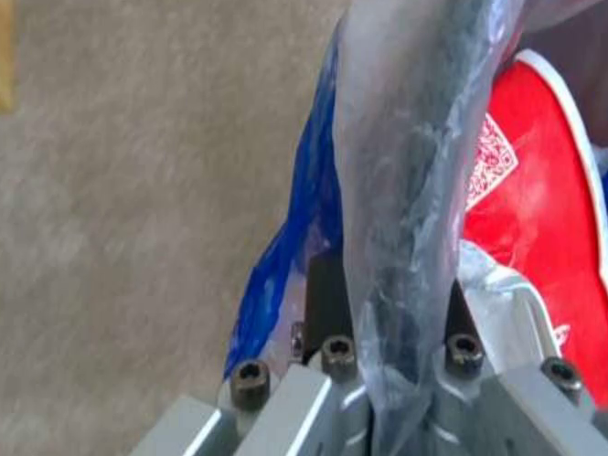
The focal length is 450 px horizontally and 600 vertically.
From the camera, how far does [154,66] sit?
1.620 feet

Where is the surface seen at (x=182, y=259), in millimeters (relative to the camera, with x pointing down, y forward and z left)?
(25, 458, 122)

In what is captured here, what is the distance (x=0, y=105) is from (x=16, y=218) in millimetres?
88

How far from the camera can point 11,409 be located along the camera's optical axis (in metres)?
0.42

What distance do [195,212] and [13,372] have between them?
0.20 meters

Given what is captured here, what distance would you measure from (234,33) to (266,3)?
0.157ft

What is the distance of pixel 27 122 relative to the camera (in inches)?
18.48

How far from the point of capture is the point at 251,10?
0.52 metres

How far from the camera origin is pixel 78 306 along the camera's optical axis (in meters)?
0.44

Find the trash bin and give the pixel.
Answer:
(432, 144)

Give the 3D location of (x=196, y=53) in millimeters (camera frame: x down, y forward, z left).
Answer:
(-144, 502, 118)

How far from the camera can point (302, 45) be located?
0.52 m

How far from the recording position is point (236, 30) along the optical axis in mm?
513

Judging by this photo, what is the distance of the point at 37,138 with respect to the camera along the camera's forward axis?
467 millimetres

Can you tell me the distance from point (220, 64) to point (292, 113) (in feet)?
0.29
